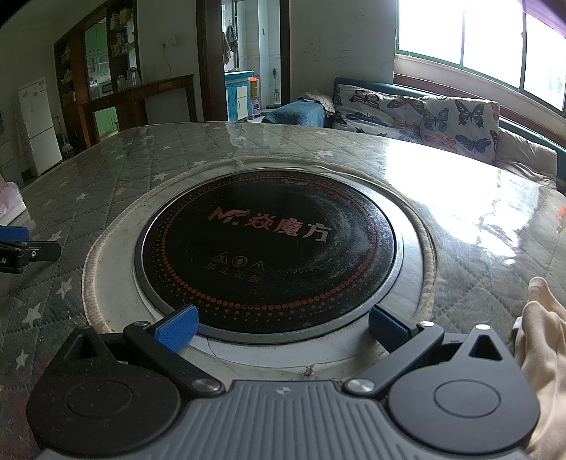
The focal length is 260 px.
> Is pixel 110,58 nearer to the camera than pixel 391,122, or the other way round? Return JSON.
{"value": "pixel 391,122"}
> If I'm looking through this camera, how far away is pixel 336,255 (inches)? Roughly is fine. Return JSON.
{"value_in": 8}
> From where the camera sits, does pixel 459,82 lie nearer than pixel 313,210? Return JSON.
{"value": false}
